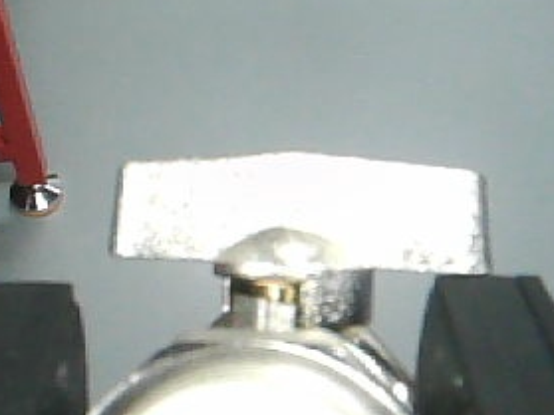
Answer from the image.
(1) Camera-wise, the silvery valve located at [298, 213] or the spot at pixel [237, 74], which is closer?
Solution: The silvery valve located at [298, 213].
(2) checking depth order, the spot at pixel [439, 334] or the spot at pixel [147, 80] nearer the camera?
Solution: The spot at pixel [439, 334].
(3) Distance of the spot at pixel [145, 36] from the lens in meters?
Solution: 1.58 m.
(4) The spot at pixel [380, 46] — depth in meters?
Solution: 1.63 m.
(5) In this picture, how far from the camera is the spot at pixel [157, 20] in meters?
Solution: 1.60 m.
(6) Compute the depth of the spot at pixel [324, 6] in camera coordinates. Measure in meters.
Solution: 1.67 m.
